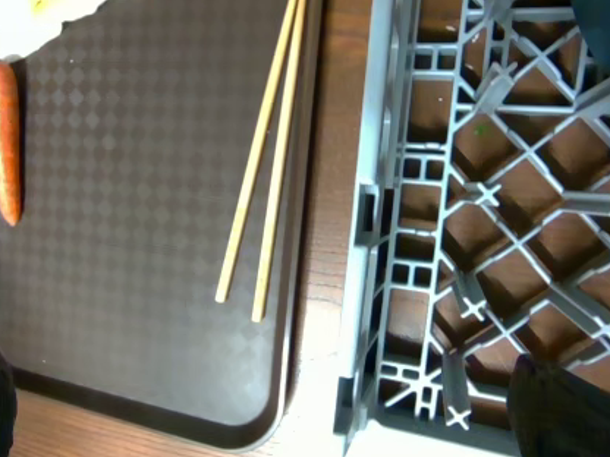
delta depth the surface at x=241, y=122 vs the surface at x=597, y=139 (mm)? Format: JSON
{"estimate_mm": 54}
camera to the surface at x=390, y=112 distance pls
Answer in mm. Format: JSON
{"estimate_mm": 253}
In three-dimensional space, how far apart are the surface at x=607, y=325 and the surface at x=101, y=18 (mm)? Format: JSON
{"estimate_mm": 387}
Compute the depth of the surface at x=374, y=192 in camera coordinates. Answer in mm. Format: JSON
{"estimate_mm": 242}
